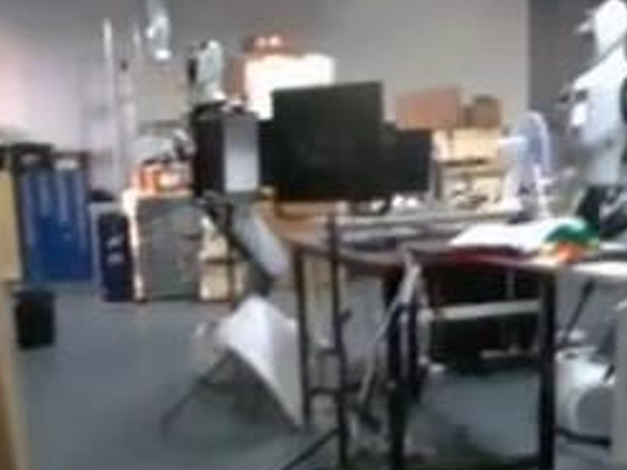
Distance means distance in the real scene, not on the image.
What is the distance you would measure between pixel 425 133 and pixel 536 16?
3.77m

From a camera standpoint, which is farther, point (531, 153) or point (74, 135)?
point (74, 135)

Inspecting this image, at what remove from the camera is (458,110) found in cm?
742.6

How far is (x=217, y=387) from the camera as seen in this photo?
3.90m

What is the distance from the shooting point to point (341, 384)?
7.914 ft

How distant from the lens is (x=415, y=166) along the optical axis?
4.22 metres

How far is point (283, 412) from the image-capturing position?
347.5cm

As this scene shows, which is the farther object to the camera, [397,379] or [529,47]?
[529,47]

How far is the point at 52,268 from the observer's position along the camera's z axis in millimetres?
7501

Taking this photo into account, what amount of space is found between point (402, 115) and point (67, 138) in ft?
9.52

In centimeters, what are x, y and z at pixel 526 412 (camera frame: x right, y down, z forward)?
(85.8, 72.1, 335.9)

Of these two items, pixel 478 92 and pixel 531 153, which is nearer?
pixel 531 153

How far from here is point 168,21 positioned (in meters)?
7.27

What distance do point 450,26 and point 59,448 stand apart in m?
5.72

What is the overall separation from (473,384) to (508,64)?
186.20 inches

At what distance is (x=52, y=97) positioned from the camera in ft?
23.46

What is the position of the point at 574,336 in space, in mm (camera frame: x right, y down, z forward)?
(1122, 443, 3625)

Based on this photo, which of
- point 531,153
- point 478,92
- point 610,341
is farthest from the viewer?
point 478,92

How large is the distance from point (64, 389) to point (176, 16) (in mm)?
4170

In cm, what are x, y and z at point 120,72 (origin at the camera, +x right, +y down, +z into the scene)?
(-166.4, -137.3, 726.3)

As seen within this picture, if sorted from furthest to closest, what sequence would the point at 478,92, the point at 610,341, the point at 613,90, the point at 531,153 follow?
the point at 478,92
the point at 531,153
the point at 610,341
the point at 613,90

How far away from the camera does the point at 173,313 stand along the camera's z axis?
230.09 inches

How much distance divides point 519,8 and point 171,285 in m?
4.00
